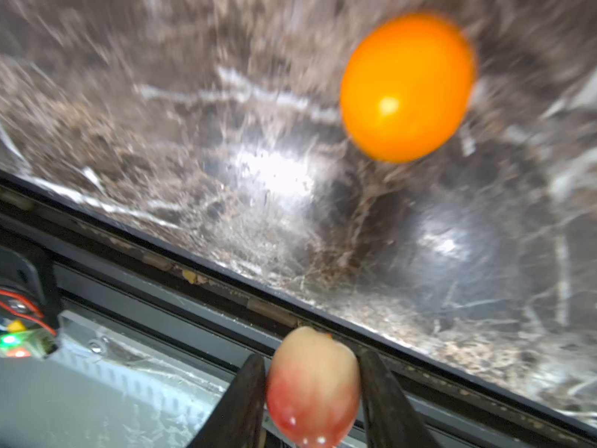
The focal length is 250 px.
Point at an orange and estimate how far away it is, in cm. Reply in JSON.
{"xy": [410, 73], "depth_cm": 5.6}
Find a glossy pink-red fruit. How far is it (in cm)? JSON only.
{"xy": [313, 377], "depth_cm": 8.4}
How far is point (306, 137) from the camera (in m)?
0.095
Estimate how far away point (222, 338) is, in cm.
15.3
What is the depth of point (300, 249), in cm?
11.7
